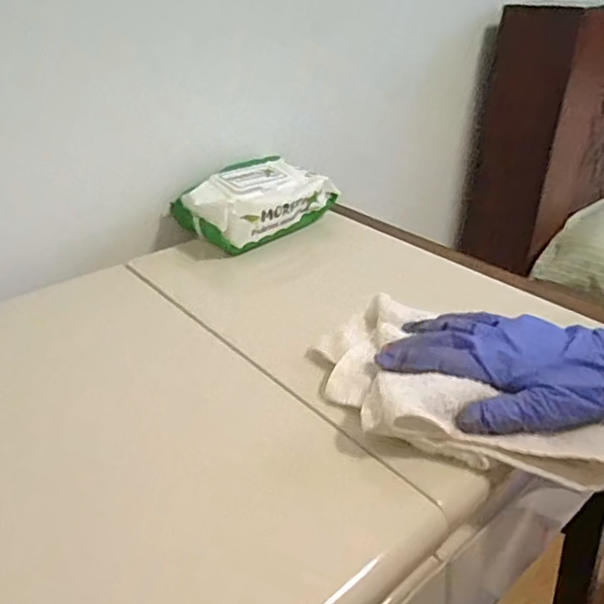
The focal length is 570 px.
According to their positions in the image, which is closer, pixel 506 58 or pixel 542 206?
pixel 506 58

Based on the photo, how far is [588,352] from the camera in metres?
0.382

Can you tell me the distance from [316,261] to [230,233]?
0.145m

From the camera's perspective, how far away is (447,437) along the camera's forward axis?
0.373 metres

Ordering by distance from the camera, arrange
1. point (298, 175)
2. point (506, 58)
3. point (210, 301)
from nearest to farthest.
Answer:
point (210, 301) → point (298, 175) → point (506, 58)

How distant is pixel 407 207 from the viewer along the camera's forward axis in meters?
1.393

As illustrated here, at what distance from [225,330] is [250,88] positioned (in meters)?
0.745

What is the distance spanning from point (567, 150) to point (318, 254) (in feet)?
2.510

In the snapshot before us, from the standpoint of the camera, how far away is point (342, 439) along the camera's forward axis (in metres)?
0.402

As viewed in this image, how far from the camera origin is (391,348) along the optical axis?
45.7 cm

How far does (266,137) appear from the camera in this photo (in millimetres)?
1281

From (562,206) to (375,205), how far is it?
0.435 meters

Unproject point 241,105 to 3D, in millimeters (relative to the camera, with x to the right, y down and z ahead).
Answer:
(-132, -428, 1228)

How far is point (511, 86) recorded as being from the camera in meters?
1.074

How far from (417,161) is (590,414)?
100.0 centimetres

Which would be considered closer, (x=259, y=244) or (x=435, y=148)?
(x=259, y=244)

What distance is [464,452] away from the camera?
37.1 cm

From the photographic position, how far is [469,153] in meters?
1.240

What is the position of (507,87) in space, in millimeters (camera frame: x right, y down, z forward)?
(393, -409, 1079)

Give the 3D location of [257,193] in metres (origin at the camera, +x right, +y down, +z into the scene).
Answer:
(-0.053, -0.127, 0.664)

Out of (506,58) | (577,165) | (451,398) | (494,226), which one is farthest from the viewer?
(494,226)

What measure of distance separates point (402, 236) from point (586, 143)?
2.319 ft

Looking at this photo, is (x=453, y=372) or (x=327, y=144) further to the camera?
(x=327, y=144)
